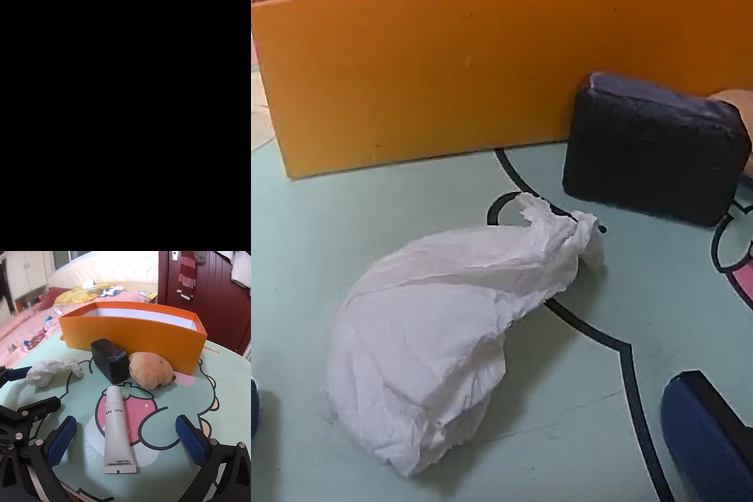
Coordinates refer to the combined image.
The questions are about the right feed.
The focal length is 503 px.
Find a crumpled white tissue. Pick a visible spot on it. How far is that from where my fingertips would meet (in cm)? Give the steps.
Where the fingertips would meet: pixel (455, 366), depth: about 13.1 cm
Crumpled white tissue: pixel (445, 332), depth: about 9.4 cm
Ahead = object depth - fingertip depth = 9.4 - 13.1 = -3.7 cm
Right of the fingertips: about -0.2 cm
Down from the fingertips: about -1.7 cm
Straight-line distance = sqrt(ahead^2 + right^2 + down^2) = sqrt((-3.7)^2 + (-0.2)^2 + (-1.7)^2) = 4.1 cm
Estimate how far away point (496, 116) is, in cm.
17.1
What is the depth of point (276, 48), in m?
0.136
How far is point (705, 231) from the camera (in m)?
0.156
